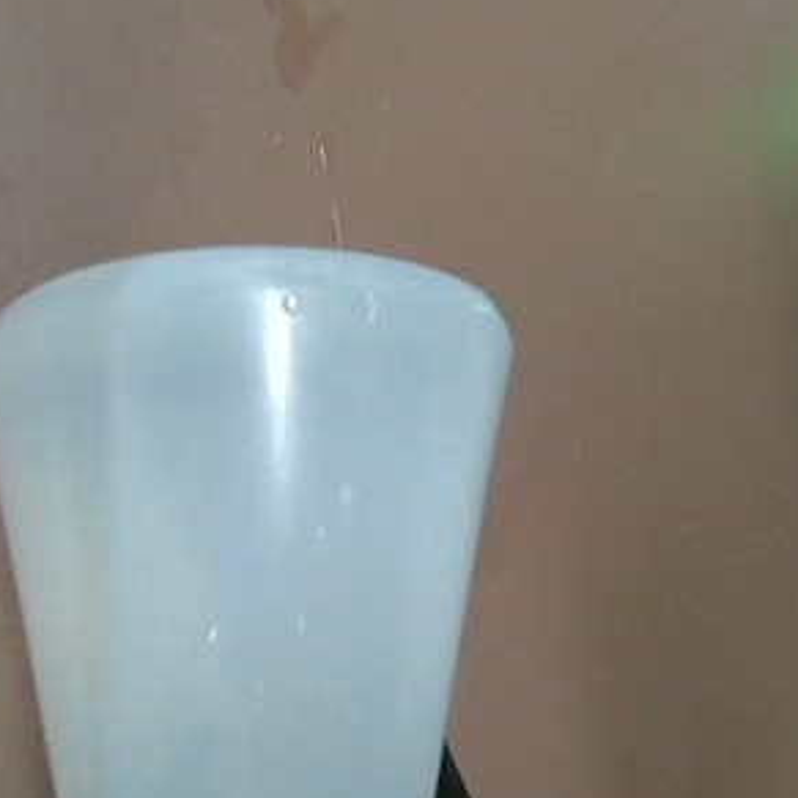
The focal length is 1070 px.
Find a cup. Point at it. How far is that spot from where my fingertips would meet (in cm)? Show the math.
Where the fingertips would meet: pixel (287, 763), depth ≈ 16.4 cm
Cup: pixel (245, 440), depth ≈ 11.6 cm
Ahead = object depth − fingertip depth = 11.6 − 16.4 = -4.8 cm
Right of the fingertips ≈ -0.1 cm
Down from the fingertips ≈ -5.3 cm
Total distance = √(ahead² + right² + down²) = √((-4.8)² + (-0.1)² + (-5.3)²) = 7.2 cm
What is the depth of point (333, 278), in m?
0.12
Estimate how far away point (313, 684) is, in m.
0.12
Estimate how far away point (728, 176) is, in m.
0.48
